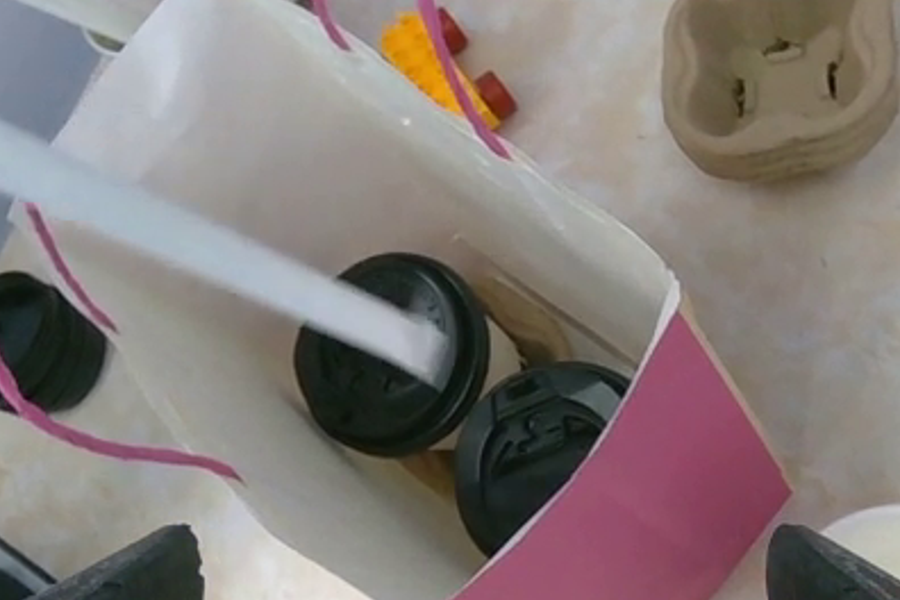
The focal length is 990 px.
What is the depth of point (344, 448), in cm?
43.6
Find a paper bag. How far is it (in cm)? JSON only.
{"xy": [271, 128], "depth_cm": 37.8}
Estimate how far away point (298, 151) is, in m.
0.393
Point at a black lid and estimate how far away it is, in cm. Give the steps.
Position in the image: (532, 430)
Edge pixels: (460, 506), (600, 366)
Apparent span = √((600 − 460)² + (506 − 366)²) = 198 px
Physical span ≈ 7.9 cm
Distance from the camera = focal length × physical span / apparent span = 990 × 7.9 / 198 = 39.5 cm
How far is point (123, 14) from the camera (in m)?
0.510
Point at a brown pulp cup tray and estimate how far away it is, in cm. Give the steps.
Position in the image: (780, 39)
Edge pixels: (666, 19), (888, 17)
Apparent span = √((888 − 666)² + (19 − 17)²) = 222 px
Physical span ≈ 10.4 cm
Distance from the camera = focal length × physical span / apparent span = 990 × 10.4 / 222 = 46.4 cm
